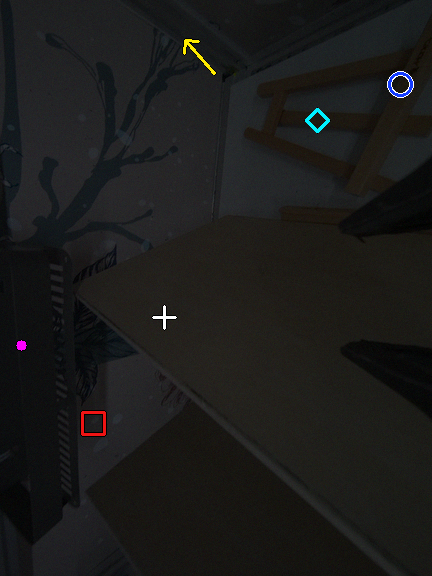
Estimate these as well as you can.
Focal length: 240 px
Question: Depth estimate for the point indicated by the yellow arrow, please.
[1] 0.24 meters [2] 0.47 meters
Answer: [2] 0.47 meters

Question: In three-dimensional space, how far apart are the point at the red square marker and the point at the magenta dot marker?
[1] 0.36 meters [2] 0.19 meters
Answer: [1] 0.36 meters

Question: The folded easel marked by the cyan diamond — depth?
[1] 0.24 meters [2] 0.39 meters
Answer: [2] 0.39 meters

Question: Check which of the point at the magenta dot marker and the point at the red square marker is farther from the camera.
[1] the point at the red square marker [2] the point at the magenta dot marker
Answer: [1] the point at the red square marker

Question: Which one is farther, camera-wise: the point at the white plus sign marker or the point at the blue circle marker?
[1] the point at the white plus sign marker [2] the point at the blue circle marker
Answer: [2] the point at the blue circle marker

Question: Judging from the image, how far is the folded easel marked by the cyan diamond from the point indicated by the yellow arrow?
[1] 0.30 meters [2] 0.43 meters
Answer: [1] 0.30 meters

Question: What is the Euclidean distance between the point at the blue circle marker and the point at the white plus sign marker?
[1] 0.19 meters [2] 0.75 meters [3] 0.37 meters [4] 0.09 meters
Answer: [3] 0.37 meters

